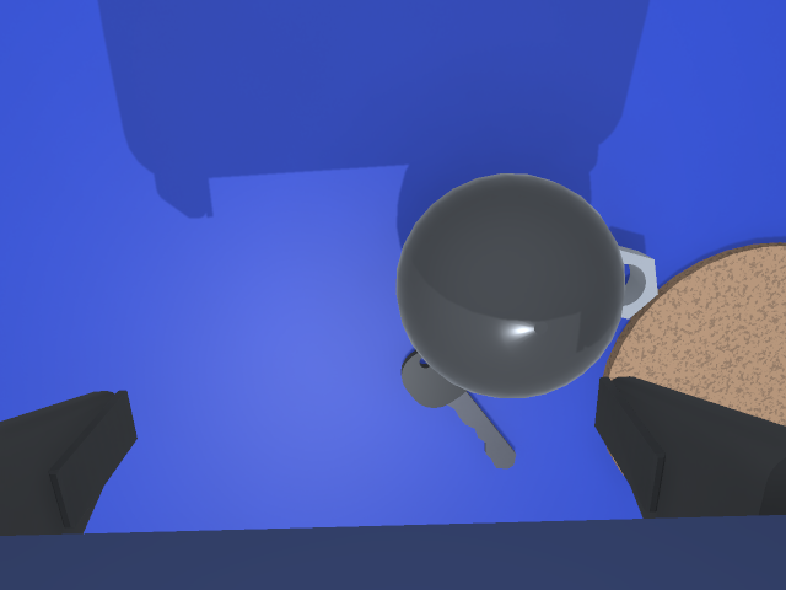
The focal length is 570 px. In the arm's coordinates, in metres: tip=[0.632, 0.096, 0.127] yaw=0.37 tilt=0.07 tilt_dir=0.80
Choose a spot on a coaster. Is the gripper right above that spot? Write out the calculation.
Coaster: at (715, 333)
Where the gripper would land: (359, 295)
Offset right in the image ≈ 0.113 m
Offset up in the image ≈ -0.017 m
Image right, in the arm's axes = (cos(yaw), sin(yaw)) = (cos(0.37), sin(0.37)) = (0.932, 0.362)
Image up, in the arm's axes = (-sin(yaw), cos(yaw)) = (-0.362, 0.932)
Move = offset right * image right + offset up * image up = 0.113 * (0.932, 0.362) + (-0.017) * (-0.362, 0.932) = (0.111, 0.025) m
Target = tip + move = (0.632, 0.096) + (0.111, 0.025) = (0.743, 0.121) m
Distance to move = sqrt(0.111^2 + 0.025^2) = 0.114 m
Lined up (within 0.02 m)? 0.114 >= 0.02, so no
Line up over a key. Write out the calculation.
Key: at (461, 401)
Where the gripper would land: (359, 295)
Offset right in the image ≈ 0.031 m
Offset up in the image ≈ -0.038 m
Image right, in the arm's axes = (cos(yaw), sin(yaw)) = (cos(0.37), sin(0.37)) = (0.932, 0.362)
Image up, in the arm's axes = (-sin(yaw), cos(yaw)) = (-0.362, 0.932)
Move = offset right * image right + offset up * image up = 0.031 * (0.932, 0.362) + (-0.038) * (-0.362, 0.932) = (0.043, -0.024) m
Target = tip + move = (0.632, 0.096) + (0.043, -0.024) = (0.675, 0.072) m
Distance to move = sqrt(0.043^2 + (-0.024)^2) = 0.049 m
Already lined up (within 0.02 m)? 0.049 >= 0.02, so no
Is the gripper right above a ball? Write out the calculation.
Ball: at (510, 285)
Where the gripper would land: (359, 295)
Offset right in the image ≈ 0.032 m
Offset up in the image ≈ 0.019 m
Image right, in the arm's axes = (cos(yaw), sin(yaw)) = (cos(0.37), sin(0.37)) = (0.932, 0.362)
Image up, in the arm's axes = (-sin(yaw), cos(yaw)) = (-0.362, 0.932)
Move = offset right * image right + offset up * image up = 0.032 * (0.932, 0.362) + 0.019 * (-0.362, 0.932) = (0.023, 0.029) m
Target = tip + move = (0.632, 0.096) + (0.023, 0.029) = (0.655, 0.125) m
Distance to move = sqrt(0.023^2 + 0.029^2) = 0.037 m
Lined up (within 0.02 m)? 0.037 >= 0.02, so no
